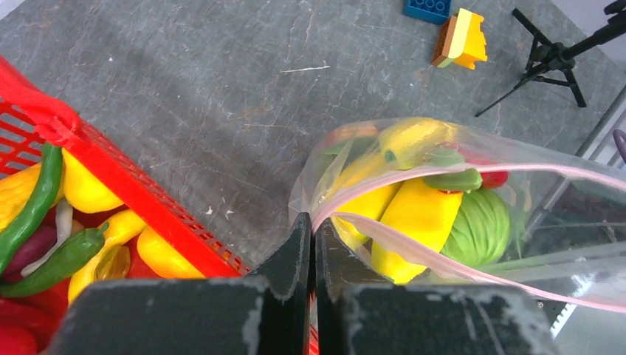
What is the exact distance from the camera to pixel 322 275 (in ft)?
0.26

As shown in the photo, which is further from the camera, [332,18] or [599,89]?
[599,89]

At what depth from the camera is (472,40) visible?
450mm

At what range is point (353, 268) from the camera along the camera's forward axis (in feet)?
0.27

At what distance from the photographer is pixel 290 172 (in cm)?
42.8

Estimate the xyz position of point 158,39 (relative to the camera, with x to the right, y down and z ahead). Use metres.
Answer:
(-0.211, -0.183, 0.419)

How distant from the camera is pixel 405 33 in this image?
0.47 m

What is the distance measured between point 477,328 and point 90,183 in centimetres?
38.8

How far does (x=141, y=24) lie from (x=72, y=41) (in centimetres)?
8.6

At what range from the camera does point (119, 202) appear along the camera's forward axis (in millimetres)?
343

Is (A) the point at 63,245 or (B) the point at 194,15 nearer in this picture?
(A) the point at 63,245

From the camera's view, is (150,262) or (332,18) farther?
(332,18)

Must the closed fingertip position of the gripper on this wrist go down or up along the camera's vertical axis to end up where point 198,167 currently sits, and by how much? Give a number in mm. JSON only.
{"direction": "up", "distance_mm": 33}

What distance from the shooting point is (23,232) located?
316 millimetres

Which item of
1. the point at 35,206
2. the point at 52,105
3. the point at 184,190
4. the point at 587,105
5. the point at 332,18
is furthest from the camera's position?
the point at 587,105

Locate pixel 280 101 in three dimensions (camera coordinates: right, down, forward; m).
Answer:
(-0.052, -0.104, 0.434)

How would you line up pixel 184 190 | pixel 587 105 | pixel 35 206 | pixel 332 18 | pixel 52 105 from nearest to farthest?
pixel 52 105, pixel 35 206, pixel 184 190, pixel 332 18, pixel 587 105

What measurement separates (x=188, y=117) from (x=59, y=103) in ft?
0.81

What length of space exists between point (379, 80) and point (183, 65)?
0.27 metres

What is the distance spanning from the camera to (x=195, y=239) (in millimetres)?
184

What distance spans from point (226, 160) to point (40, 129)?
0.25 meters

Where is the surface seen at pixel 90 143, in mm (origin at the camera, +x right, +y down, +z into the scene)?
(-129, -20, 180)

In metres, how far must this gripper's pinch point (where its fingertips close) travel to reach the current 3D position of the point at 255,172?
0.28

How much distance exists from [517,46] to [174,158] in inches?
21.14

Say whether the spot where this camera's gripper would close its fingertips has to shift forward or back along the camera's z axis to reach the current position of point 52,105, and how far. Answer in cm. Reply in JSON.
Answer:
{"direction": "forward", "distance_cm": 2.2}

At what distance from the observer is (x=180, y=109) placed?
1.361 feet

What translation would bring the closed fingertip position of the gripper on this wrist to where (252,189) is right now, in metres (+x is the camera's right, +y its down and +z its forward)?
(-0.084, -0.004, 0.269)
